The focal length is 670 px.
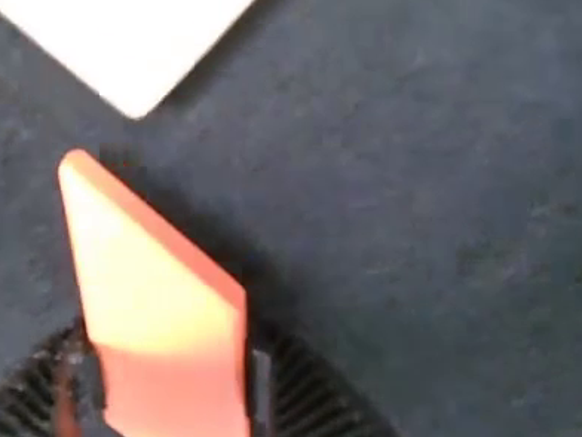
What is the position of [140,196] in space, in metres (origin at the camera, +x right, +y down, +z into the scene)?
(-0.024, -0.004, 0.107)

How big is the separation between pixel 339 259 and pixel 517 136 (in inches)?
1.28

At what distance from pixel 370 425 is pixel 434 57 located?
0.175 ft

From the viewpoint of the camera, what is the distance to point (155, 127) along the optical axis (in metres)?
0.102

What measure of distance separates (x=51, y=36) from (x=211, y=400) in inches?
2.57

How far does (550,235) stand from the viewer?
11.4 centimetres

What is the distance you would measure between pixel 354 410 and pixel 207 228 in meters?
0.037

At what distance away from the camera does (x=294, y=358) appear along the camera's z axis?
113 mm

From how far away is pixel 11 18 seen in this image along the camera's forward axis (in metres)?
0.089

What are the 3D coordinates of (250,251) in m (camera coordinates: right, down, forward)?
(-0.007, 0.006, 0.113)

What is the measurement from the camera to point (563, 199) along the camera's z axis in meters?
0.111

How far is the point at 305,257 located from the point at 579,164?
43 mm

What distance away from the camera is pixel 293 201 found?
4.28 inches

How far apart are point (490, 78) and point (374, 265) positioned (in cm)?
3.4

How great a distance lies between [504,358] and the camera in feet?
0.412

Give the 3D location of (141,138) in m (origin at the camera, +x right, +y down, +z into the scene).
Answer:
(-0.023, -0.012, 0.102)

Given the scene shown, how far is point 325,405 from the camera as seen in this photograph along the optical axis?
0.103 metres

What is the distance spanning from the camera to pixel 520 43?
3.89 inches
